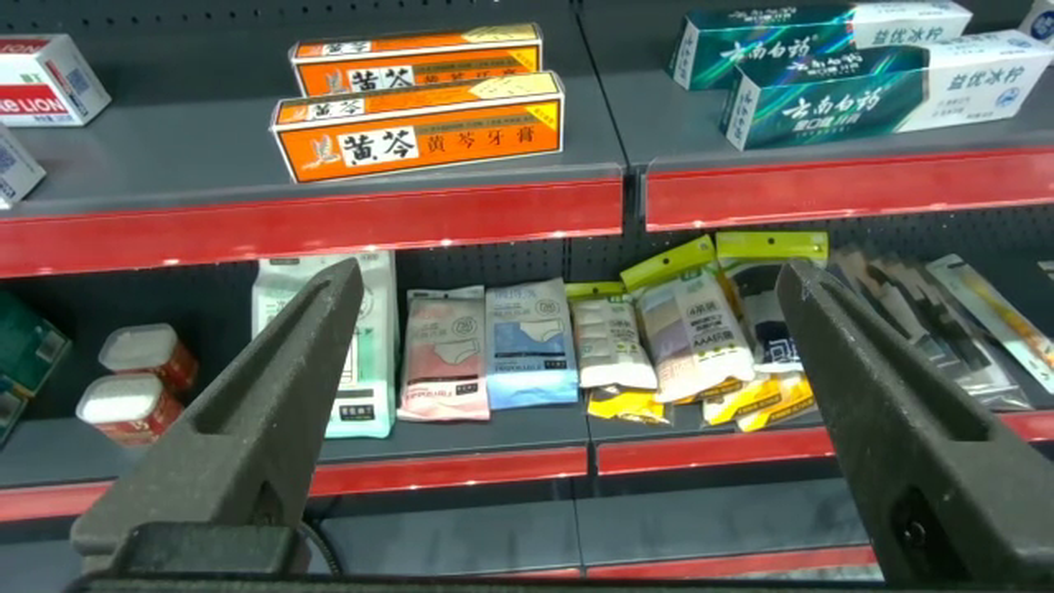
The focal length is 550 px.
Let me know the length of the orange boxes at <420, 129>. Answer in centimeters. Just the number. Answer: 18.1
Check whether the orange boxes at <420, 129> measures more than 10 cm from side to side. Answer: no
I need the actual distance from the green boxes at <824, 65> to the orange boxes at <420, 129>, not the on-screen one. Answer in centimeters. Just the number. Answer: 27.2
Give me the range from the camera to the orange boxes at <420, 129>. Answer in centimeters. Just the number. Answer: 35.0
